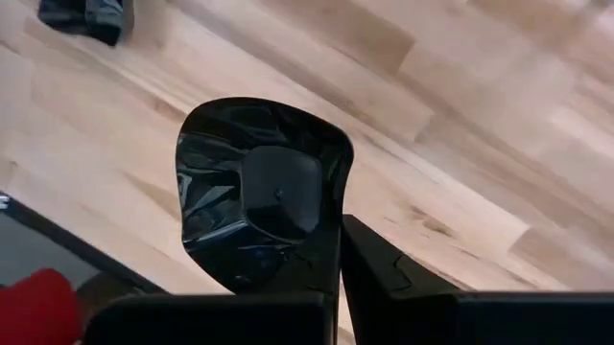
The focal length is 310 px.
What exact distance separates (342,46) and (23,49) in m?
0.35

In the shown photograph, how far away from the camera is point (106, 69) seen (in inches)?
13.08

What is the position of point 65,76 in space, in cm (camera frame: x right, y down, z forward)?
(-27.4, -10.8, 34.2)

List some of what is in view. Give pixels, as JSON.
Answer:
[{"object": "wavy-rimmed mini plate", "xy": [256, 195]}]

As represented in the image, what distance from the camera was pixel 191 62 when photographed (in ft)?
1.03

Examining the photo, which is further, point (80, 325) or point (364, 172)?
point (80, 325)

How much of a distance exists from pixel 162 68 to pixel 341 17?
188 mm

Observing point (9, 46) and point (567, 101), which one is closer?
point (567, 101)

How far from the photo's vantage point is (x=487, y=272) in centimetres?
33.0

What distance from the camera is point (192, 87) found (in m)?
0.32

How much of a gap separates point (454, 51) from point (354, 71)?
0.09 meters

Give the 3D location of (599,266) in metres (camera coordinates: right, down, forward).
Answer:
(0.287, 0.094, 0.312)

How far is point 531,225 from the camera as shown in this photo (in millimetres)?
309

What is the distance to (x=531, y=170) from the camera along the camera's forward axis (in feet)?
0.96

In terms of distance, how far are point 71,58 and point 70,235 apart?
0.22m

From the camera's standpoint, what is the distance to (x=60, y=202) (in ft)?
1.28

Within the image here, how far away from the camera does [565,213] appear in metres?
0.30

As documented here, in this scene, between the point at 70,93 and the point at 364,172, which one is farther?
the point at 70,93
